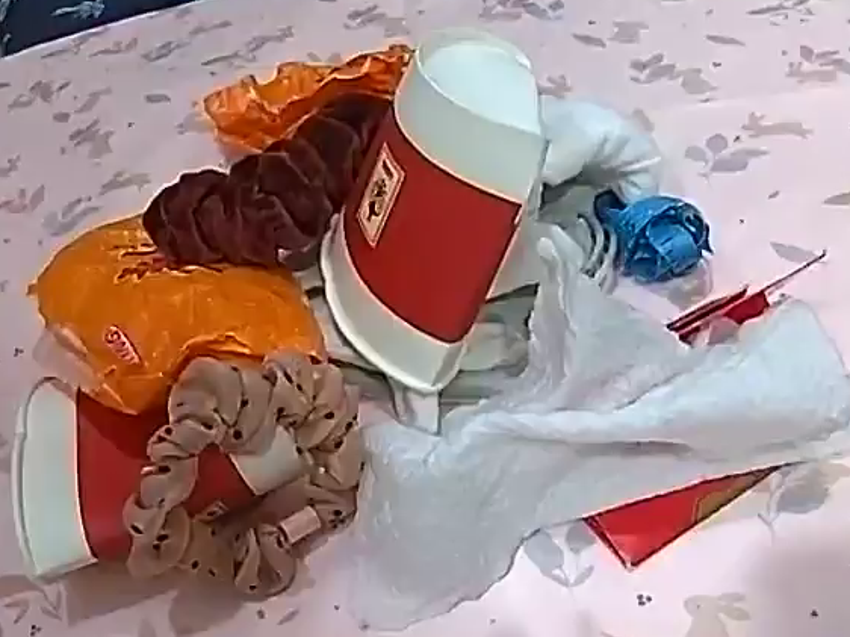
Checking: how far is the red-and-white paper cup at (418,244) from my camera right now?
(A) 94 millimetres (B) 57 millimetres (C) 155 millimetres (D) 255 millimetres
(D)

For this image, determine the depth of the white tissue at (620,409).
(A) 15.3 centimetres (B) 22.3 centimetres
(B)

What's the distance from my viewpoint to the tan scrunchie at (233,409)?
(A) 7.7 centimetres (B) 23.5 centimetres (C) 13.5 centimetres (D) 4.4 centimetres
(B)

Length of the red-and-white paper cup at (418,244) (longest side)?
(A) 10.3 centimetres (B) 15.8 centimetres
(A)

